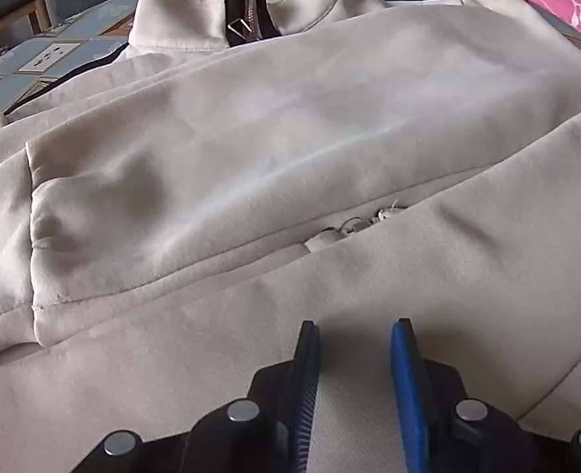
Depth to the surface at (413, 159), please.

16 cm

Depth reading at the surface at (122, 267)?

14 cm

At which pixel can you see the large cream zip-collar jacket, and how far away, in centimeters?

(283, 138), 19 cm

